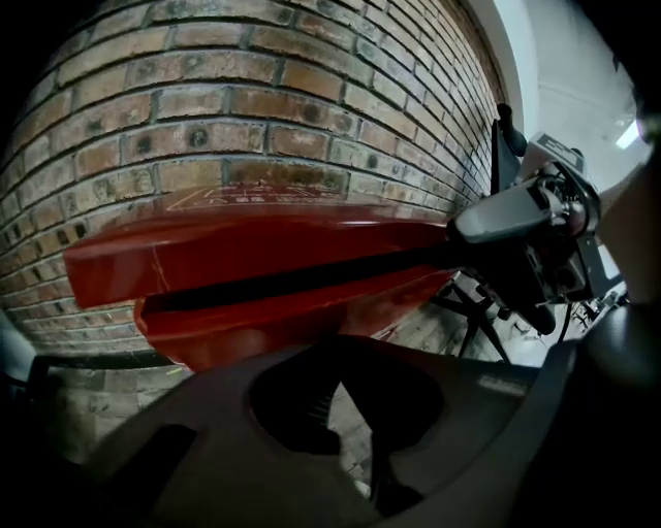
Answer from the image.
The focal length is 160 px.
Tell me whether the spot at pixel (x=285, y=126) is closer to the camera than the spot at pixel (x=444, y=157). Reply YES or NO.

YES

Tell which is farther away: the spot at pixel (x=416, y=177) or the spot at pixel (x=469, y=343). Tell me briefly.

The spot at pixel (x=469, y=343) is deeper.

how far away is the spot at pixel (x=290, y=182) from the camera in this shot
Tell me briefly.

It's 27.3 cm away.

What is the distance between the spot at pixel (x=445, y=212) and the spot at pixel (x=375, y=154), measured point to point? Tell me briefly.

About 57.6 cm, straight-line.

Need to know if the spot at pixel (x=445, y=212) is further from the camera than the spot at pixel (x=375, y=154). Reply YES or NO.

YES

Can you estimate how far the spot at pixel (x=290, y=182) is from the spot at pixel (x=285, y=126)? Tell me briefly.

Somewhere around 10.0 cm.

